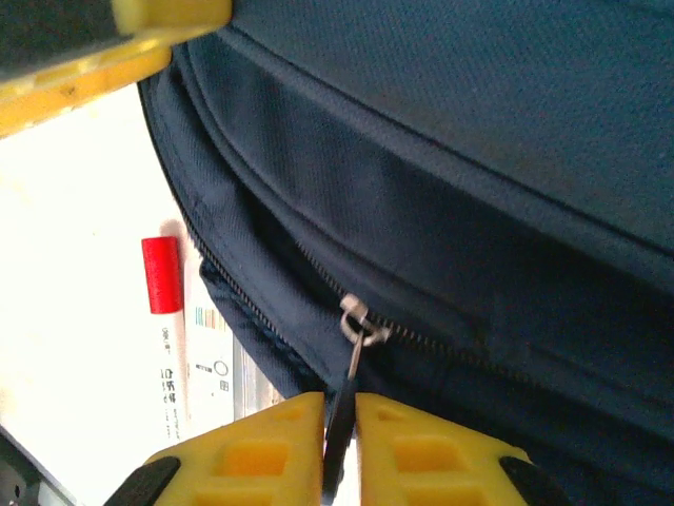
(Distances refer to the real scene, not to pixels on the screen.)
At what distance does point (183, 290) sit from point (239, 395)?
0.062 meters

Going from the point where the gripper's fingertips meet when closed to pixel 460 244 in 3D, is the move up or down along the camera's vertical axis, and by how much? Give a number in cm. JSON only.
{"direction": "up", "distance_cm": 3.9}

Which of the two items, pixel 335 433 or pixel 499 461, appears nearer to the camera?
pixel 499 461

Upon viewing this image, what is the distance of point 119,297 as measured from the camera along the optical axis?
0.238 m

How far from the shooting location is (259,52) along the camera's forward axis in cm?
11.6

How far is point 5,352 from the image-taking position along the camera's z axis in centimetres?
30.6

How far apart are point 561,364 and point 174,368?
6.85 inches

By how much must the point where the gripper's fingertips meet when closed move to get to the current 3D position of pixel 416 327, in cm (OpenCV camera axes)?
(2.1, -1.6, 2.0)

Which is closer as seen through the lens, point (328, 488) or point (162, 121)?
point (328, 488)

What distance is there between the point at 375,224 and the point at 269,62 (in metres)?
0.054

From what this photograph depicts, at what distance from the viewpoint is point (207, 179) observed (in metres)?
0.134

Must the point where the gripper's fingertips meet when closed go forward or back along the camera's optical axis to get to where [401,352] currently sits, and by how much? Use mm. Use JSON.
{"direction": "forward", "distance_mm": 23}

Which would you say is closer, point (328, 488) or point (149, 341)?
point (328, 488)

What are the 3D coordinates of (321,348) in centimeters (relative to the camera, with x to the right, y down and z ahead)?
(-0.5, 2.7, 12.5)

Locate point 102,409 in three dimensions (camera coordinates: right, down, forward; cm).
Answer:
(-14.9, 9.6, 26.1)

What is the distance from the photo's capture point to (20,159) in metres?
0.265

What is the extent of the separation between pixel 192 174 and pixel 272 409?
0.088 metres

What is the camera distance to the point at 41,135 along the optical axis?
251 millimetres

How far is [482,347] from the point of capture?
0.345 ft

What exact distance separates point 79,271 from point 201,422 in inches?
5.08

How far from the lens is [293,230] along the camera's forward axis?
0.126m

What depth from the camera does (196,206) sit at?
0.457 feet

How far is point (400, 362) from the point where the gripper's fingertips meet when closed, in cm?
2.9

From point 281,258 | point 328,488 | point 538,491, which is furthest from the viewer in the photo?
point 281,258

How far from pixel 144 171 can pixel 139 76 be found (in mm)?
95

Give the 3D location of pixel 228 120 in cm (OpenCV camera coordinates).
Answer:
(-3.3, -4.1, 12.4)

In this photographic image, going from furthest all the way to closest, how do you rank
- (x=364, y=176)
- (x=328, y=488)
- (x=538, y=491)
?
(x=364, y=176)
(x=328, y=488)
(x=538, y=491)
